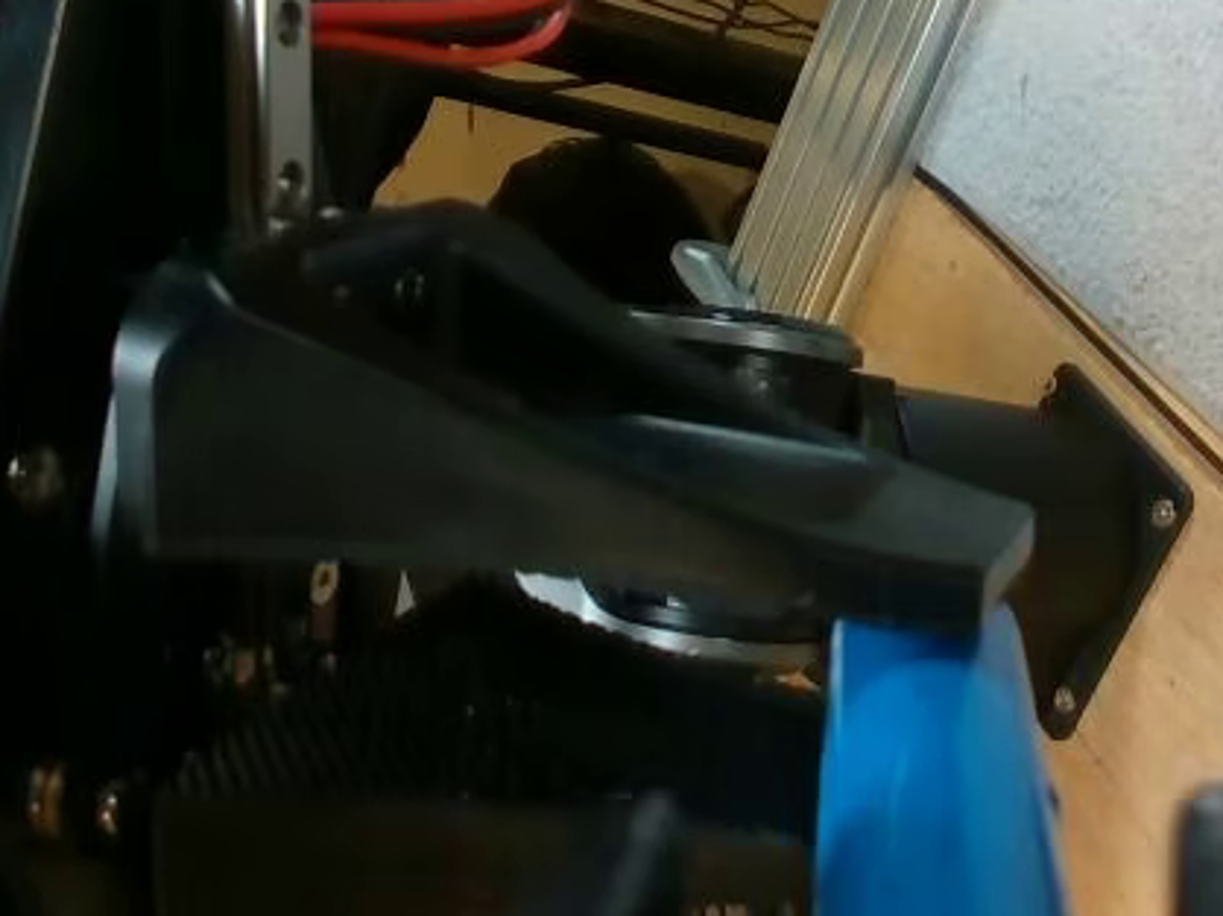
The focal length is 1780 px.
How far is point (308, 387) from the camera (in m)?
0.15
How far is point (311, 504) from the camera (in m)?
0.15
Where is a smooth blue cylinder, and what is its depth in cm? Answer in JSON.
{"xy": [940, 896], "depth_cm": 11.7}
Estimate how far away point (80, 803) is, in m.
0.17
